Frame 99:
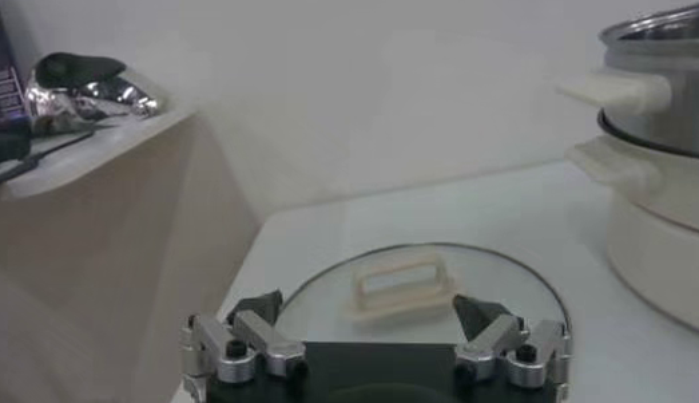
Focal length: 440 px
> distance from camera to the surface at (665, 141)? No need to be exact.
Roughly 30cm from the viewpoint.
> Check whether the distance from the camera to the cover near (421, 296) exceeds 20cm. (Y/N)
Y
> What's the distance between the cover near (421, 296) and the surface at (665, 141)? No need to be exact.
It's about 22cm.
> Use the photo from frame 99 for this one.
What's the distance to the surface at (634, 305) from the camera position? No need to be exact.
Looks like 38cm.
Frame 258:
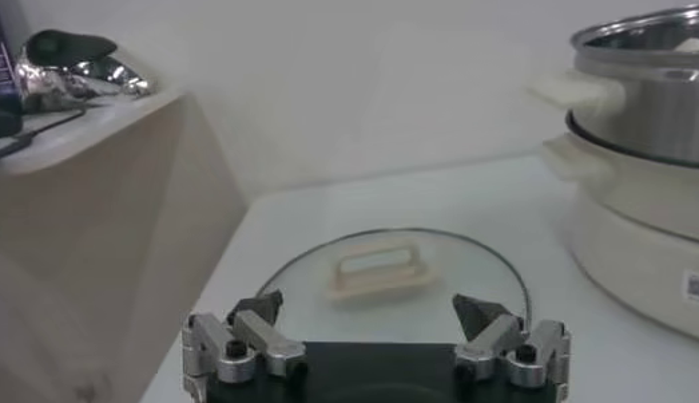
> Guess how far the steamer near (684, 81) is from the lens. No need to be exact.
Around 27cm.
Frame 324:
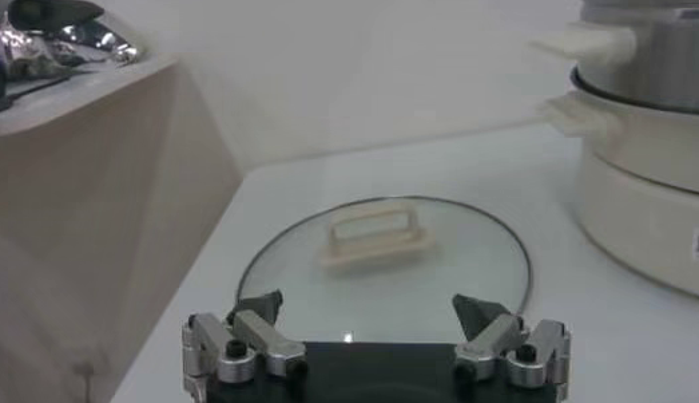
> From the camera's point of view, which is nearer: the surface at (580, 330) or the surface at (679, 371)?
the surface at (679, 371)
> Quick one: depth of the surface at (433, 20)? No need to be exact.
It's 64cm away.
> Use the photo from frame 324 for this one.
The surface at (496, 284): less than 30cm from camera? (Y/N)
N
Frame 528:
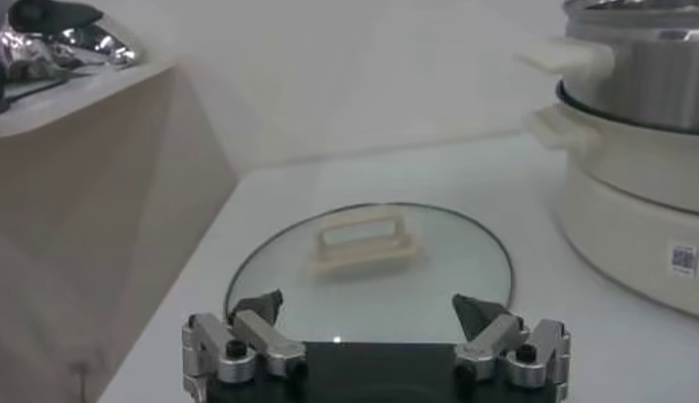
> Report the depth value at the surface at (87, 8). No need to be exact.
About 60cm from the camera.
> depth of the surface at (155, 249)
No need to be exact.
It's 84cm away.
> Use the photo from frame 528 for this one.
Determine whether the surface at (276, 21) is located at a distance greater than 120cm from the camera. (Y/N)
N
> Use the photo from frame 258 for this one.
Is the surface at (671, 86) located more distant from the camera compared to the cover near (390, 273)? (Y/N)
N
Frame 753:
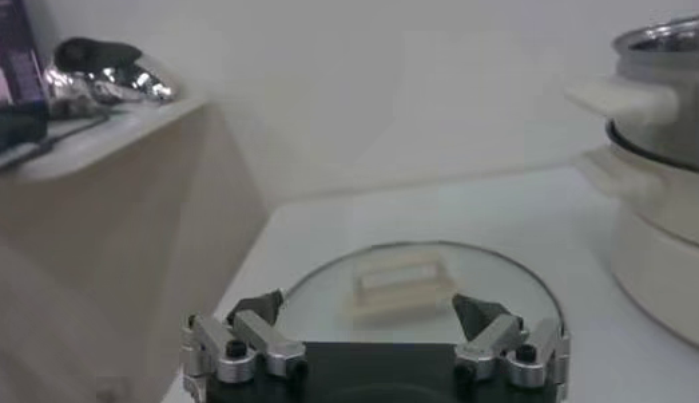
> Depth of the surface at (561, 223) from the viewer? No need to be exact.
I'd say 53cm.
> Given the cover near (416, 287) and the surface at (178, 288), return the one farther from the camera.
I'd go with the surface at (178, 288).
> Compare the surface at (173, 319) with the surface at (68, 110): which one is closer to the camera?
That would be the surface at (68, 110).
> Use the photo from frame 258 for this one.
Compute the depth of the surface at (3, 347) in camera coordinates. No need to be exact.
It's about 93cm away.
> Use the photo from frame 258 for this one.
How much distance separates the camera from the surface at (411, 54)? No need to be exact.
Depth: 67cm.
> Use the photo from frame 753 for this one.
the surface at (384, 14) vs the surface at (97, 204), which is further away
My answer is the surface at (97, 204).
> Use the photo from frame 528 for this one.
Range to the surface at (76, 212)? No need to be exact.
It's roughly 81cm from the lens.
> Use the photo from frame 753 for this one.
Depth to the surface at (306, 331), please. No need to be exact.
I'd say 43cm.
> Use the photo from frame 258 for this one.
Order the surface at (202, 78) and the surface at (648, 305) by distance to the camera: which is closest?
The surface at (648, 305).
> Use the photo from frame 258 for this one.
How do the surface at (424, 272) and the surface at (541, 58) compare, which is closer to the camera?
Pretty sure it's the surface at (424, 272).
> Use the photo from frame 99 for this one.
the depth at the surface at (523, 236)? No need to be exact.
About 52cm from the camera.
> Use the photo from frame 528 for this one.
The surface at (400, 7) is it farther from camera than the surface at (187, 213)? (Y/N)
N
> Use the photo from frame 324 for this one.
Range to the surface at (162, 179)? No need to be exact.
That's 77cm.
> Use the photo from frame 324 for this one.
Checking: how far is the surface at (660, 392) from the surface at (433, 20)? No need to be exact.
Approximately 54cm.
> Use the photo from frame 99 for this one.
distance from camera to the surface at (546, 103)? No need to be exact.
The surface at (546, 103) sits about 66cm away.
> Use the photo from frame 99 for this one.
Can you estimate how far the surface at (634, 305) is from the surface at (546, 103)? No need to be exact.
About 38cm.
